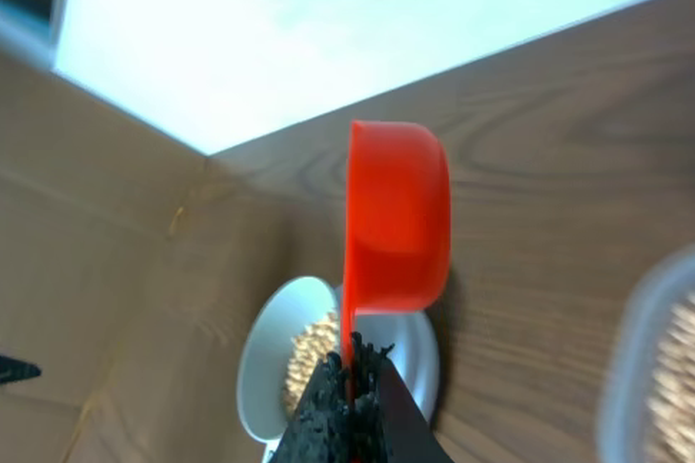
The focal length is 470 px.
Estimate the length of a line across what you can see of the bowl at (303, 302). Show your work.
Actual size: about 12.0 cm
Edges: (246, 431), (310, 278)
Size in pixels = sqrt((310 - 246)^2 + (431 - 278)^2) = 166 px
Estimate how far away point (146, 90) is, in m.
0.861
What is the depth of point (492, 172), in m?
0.375
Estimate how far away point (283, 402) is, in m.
0.369
